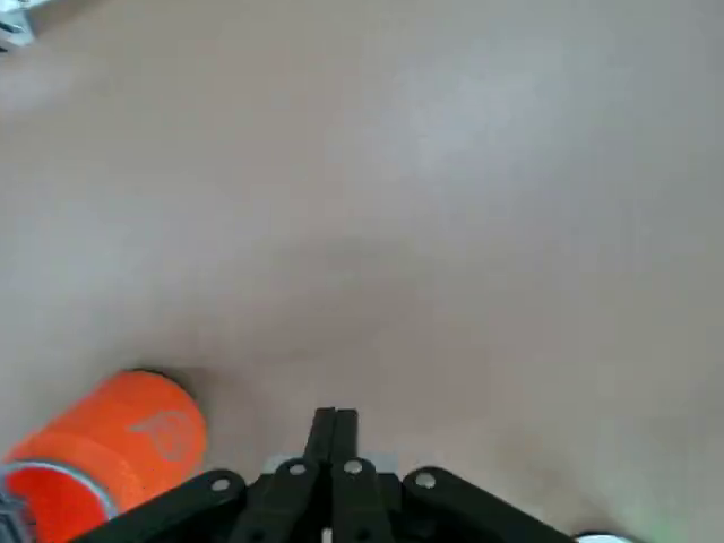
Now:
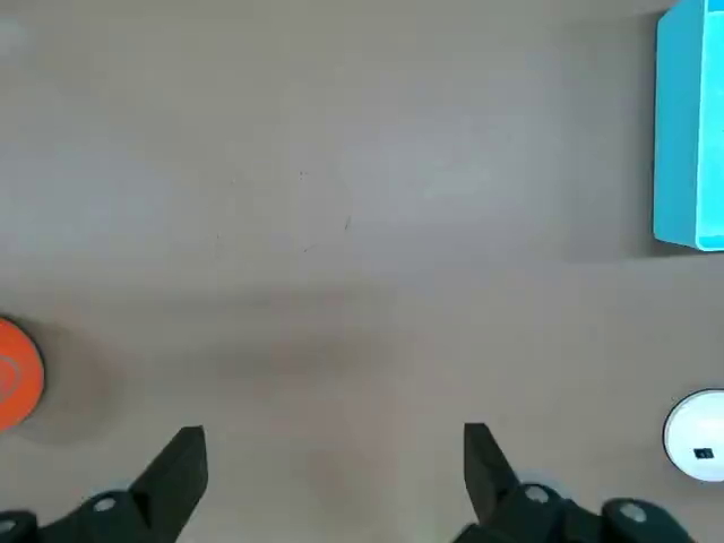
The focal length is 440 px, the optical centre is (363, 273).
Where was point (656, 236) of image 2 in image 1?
out of view
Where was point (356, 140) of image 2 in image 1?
[471, 83]
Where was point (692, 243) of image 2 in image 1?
out of view
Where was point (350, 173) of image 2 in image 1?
[471, 123]
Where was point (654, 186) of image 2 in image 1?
out of view
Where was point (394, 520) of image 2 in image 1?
[585, 479]
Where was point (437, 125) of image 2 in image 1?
[561, 40]
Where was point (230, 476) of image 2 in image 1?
[404, 471]
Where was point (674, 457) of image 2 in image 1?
out of view
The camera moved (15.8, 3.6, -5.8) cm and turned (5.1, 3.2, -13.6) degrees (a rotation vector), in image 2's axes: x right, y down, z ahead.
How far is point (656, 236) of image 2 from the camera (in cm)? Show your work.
Same point in image 1: out of view, so can't triangulate
Depth by eye ≈ 61.9 cm
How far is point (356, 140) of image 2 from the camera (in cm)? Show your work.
Same point in image 1: (471, 83)
Lens distortion: small
Without the rotation = (471, 83) rotated by (-5.1, -3.2, 13.6) degrees = (478, 156)
Parallax in x = 478 − 356 = 122 px
Pixels from centre = 478 − 363 = 115 px
Depth = (focal length × move right − pixels from centre × move ahead) / parallax = (440 × 15.8 − 115 × (-5.8)) / 122 = (6952 − (-667)) / 122 = 7619 / 122 = 62.5 cm
